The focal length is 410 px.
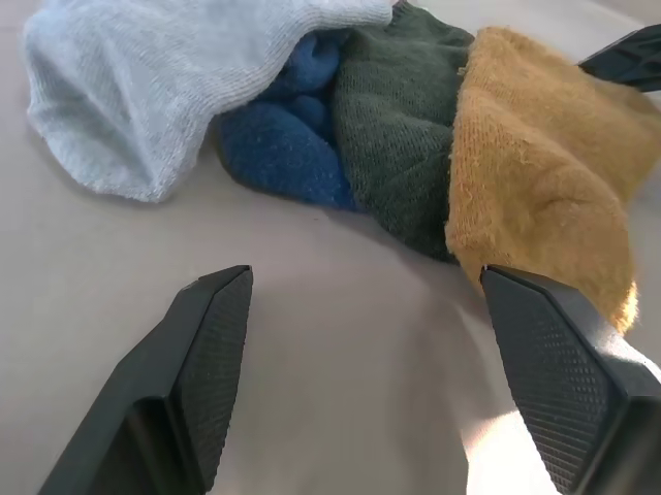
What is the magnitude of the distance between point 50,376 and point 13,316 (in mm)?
19

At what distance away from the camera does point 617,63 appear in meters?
0.20

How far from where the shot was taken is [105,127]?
0.12 metres

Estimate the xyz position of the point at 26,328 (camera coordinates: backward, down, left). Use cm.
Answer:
(-9.5, 1.8, 7.3)

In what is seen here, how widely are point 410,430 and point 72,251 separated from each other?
10.0 cm

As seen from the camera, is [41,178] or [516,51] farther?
[516,51]

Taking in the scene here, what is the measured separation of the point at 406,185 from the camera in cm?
12.3

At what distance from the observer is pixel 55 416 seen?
8.6cm

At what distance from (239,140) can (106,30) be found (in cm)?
4.4

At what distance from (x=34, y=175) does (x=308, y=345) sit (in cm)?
9.7

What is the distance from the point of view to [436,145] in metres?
0.13

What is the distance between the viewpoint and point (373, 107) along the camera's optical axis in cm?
13.5

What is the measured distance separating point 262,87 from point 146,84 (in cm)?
3.0

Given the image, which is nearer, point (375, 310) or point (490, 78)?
point (375, 310)

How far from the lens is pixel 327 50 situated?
0.476ft

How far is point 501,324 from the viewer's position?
0.10 m

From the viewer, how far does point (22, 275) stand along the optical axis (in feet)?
0.33

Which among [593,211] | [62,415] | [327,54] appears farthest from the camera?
[327,54]

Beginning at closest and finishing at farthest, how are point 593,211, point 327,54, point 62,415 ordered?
point 62,415, point 593,211, point 327,54

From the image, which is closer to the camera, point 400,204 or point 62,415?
point 62,415

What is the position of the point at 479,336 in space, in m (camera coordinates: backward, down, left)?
(-0.119, 0.024, -0.043)

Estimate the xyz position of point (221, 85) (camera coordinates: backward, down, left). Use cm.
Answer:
(-10.4, -4.4, 2.9)
